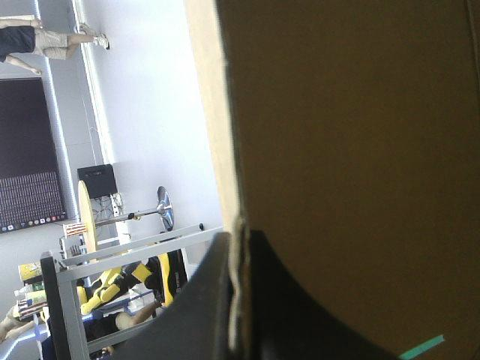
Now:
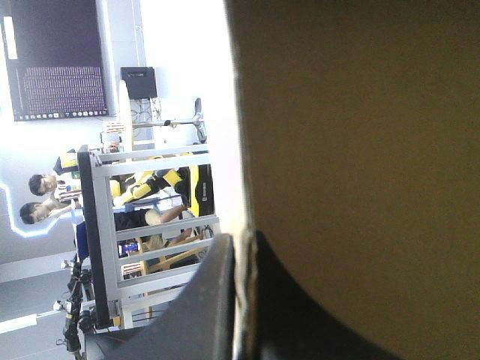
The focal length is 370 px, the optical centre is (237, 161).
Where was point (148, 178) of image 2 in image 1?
[115, 278]
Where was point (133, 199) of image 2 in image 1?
[101, 304]
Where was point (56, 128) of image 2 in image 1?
[11, 241]
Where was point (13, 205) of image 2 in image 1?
out of view
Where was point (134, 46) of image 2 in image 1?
[90, 147]
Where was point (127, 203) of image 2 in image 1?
[95, 309]
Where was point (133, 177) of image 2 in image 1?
[99, 279]
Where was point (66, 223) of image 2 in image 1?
[27, 345]
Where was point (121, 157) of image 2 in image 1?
[84, 259]
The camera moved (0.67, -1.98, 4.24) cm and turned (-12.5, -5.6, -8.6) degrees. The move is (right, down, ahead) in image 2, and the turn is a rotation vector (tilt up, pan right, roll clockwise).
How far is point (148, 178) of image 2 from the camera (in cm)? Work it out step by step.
Match in image 1: (115, 278)
Lens distortion: small
Without the rotation = (115, 278) rotated by (12.5, 5.6, 8.6) degrees = (149, 177)
Disparity in x = 149 - 148 = 1 px, too small to triangulate
Depth ~ 331.5 cm
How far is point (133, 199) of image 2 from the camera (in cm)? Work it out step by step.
Match in image 1: (101, 304)
Lens distortion: small
Without the rotation = (101, 304) rotated by (12.5, 5.6, 8.6) degrees = (134, 197)
Disparity in y = 197 - 199 = -2 px, too small to triangulate
Depth ~ 320.2 cm
